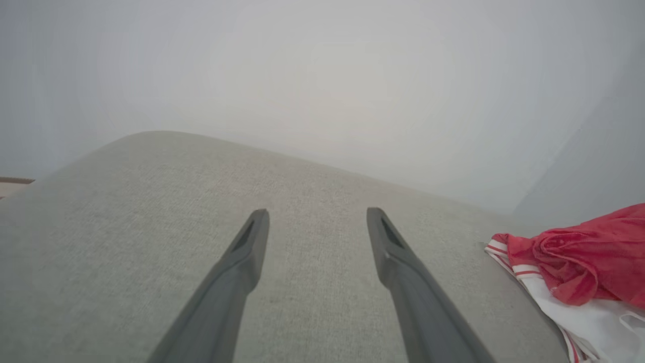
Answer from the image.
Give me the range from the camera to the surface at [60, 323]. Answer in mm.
161 millimetres.

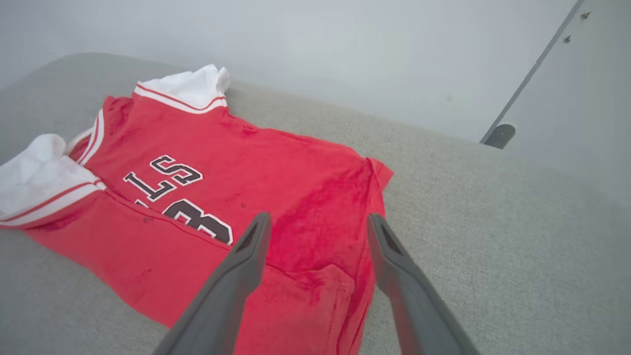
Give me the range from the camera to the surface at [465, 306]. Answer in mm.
208 millimetres.

